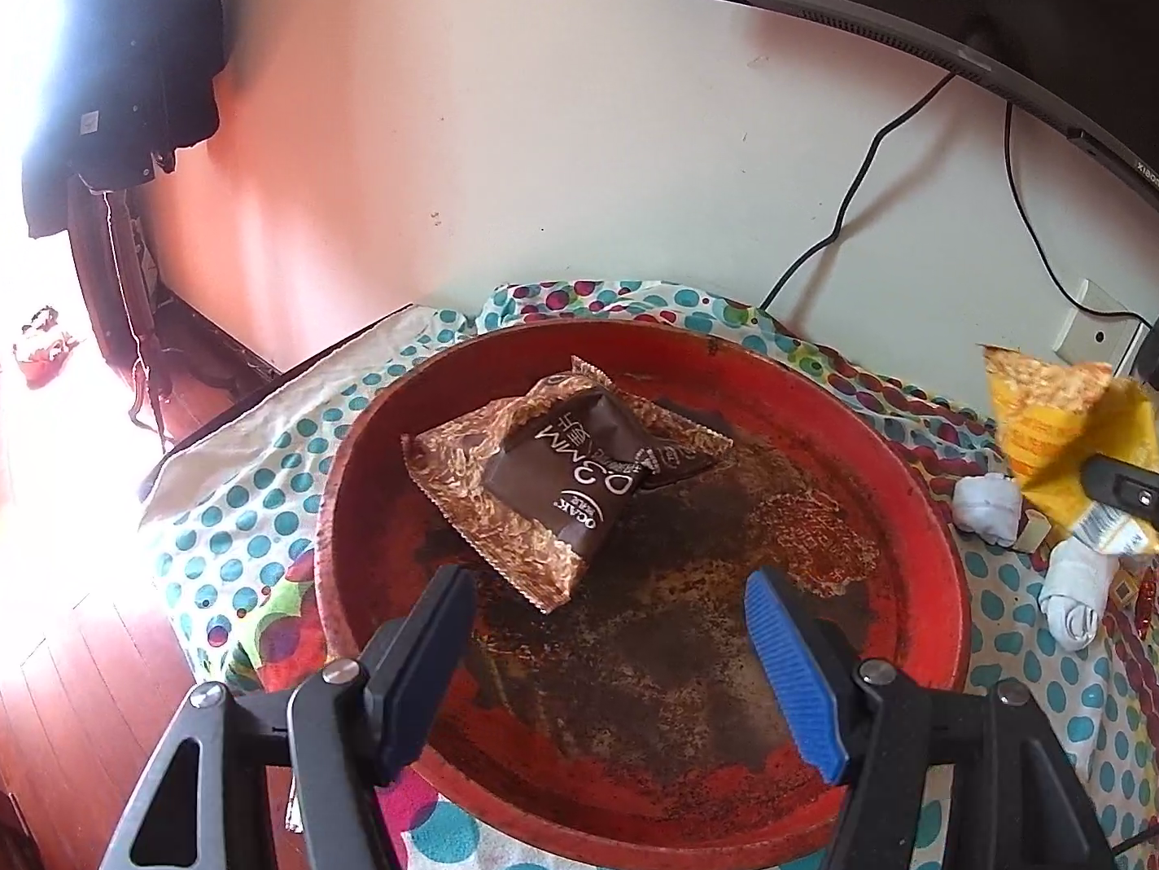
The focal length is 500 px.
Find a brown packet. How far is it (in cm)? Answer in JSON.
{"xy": [537, 474], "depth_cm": 20.2}
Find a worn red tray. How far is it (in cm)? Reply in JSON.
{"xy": [614, 731], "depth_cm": 17.4}
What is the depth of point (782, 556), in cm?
26.1
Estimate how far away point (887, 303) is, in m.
0.423
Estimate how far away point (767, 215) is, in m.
0.437
